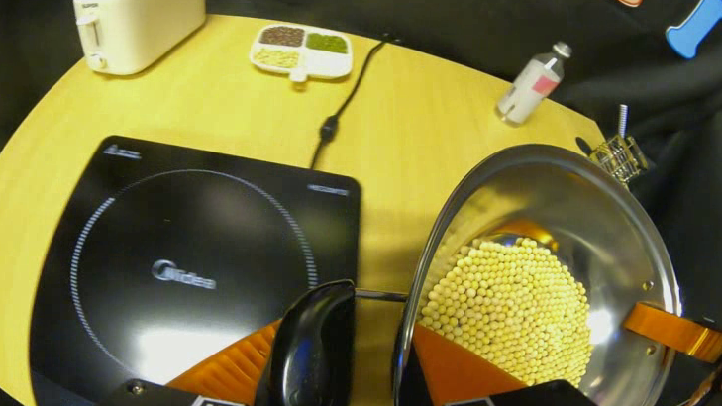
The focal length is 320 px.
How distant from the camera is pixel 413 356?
0.10m

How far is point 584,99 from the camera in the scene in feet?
1.95

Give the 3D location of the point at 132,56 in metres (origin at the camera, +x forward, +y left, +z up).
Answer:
(0.309, 0.316, 0.228)

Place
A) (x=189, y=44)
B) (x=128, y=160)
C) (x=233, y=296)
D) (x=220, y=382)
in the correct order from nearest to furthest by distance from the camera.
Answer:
(x=220, y=382) → (x=233, y=296) → (x=128, y=160) → (x=189, y=44)

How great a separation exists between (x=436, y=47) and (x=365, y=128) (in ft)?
1.08

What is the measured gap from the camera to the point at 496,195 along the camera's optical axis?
0.17 meters

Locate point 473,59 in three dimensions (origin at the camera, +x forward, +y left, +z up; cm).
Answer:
(57.0, -24.0, 33.6)

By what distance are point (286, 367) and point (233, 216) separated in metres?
0.17

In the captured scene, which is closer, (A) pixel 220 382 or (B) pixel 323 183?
(A) pixel 220 382

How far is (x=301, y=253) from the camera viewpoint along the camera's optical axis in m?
0.23

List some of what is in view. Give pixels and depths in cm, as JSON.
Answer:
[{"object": "stainless steel pot", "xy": [583, 225], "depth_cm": 19.8}, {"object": "white toaster", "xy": [140, 14], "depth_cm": 26.4}, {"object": "black side handle", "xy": [311, 363], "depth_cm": 9.3}, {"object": "black induction cooktop", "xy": [187, 274], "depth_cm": 19.5}, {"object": "yellow tabletop", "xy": [207, 106], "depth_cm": 35.0}]

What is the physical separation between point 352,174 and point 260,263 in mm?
168

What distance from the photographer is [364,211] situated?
32.6 cm

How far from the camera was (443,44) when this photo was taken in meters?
0.55

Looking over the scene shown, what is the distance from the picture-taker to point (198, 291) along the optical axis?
192 millimetres

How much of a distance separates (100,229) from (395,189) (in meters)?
0.30

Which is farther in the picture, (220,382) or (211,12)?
(211,12)

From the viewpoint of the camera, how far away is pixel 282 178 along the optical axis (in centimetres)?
26.0
